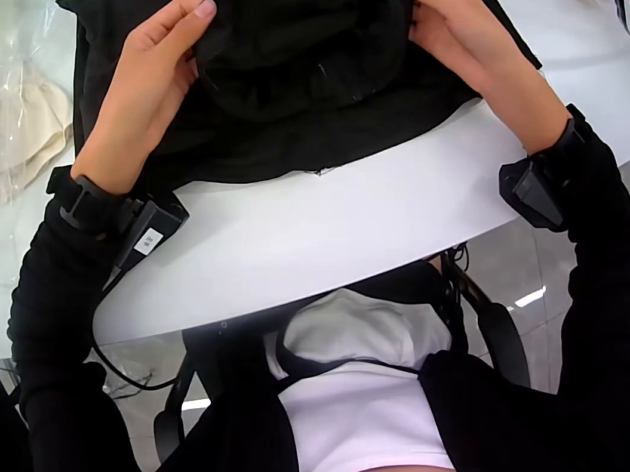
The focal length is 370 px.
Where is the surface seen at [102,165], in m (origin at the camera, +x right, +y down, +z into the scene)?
(-0.136, -0.043, 0.205)

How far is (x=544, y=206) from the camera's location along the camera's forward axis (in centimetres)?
25.0

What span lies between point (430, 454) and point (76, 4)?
457 millimetres

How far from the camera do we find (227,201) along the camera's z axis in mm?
284

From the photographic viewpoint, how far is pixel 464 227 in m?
0.29

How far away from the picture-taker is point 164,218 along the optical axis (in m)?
0.25

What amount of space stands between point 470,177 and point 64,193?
0.31m

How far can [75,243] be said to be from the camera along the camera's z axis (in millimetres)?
222

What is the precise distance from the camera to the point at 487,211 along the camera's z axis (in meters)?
0.29

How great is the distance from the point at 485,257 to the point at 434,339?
0.78 meters

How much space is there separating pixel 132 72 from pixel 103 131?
0.04m

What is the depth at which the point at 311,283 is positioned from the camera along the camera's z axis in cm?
29.9

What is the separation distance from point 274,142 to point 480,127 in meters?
0.18

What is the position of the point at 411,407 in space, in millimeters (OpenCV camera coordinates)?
(76, 131, 251)

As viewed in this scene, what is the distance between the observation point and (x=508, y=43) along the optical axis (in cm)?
20.5

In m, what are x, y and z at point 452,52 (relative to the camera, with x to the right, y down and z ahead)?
(0.109, -0.133, 0.239)

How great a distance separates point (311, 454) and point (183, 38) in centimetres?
28.5

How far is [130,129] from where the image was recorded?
0.667 feet
